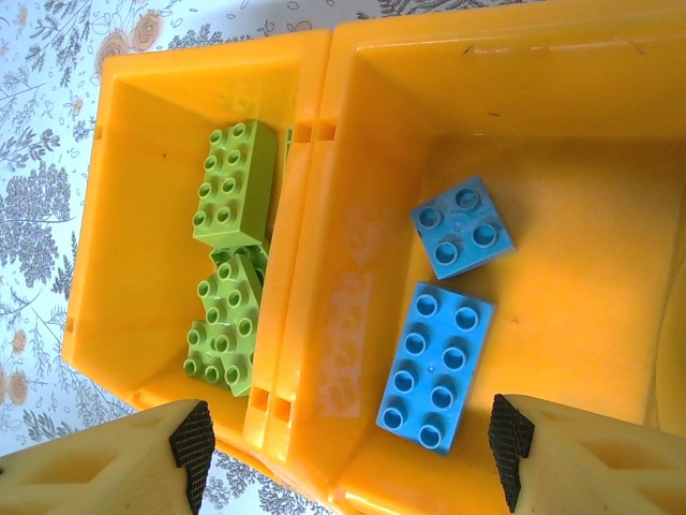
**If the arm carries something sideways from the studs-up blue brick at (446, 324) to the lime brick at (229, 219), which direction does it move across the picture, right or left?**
Left.

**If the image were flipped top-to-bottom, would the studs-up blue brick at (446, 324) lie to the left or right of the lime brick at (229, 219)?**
Right.

